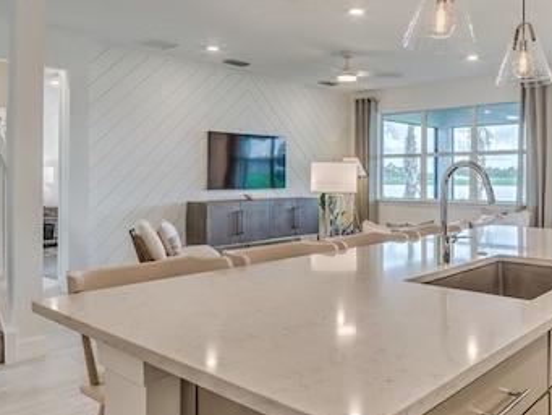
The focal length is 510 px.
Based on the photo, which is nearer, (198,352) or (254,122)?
(198,352)

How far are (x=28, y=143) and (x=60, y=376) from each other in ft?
5.18

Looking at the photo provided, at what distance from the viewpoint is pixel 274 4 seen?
4.48 m

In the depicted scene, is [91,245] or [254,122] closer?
[91,245]

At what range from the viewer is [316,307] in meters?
1.37

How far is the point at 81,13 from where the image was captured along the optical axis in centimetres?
515

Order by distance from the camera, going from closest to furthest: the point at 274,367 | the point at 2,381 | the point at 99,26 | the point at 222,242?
the point at 274,367 < the point at 2,381 < the point at 99,26 < the point at 222,242

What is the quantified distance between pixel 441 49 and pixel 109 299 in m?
1.80

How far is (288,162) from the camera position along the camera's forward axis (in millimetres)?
8148

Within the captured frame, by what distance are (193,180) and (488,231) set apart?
15.4 feet

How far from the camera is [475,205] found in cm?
752

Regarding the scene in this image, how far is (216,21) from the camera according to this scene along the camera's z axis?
5125 mm

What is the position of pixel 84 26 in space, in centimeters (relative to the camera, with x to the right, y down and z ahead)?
(-193, -189, 562)

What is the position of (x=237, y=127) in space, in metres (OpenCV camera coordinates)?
(-0.51, -1.16, 7.45)

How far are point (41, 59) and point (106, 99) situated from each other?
7.69 ft

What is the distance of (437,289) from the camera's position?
150 cm

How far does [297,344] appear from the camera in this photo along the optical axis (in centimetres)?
108

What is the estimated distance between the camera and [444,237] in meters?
2.00

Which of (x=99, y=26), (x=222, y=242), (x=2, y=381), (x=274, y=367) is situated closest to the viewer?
(x=274, y=367)

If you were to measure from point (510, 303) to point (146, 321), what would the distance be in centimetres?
93

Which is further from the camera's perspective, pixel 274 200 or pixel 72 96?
pixel 274 200

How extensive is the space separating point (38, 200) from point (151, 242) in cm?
92

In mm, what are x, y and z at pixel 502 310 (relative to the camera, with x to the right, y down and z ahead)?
(581, 265, 1231)
